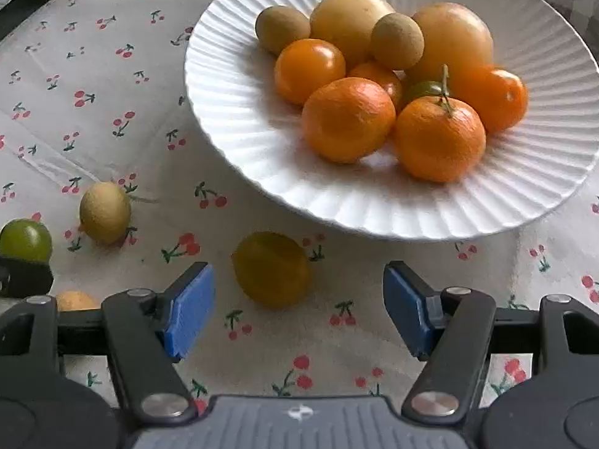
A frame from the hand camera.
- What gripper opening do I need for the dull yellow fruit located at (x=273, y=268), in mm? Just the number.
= 30
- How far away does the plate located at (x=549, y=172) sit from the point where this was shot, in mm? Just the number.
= 171
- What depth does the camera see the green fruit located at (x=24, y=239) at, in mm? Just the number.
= 180
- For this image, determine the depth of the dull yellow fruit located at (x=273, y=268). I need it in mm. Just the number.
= 172
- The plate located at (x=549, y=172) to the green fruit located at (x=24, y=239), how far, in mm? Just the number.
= 232
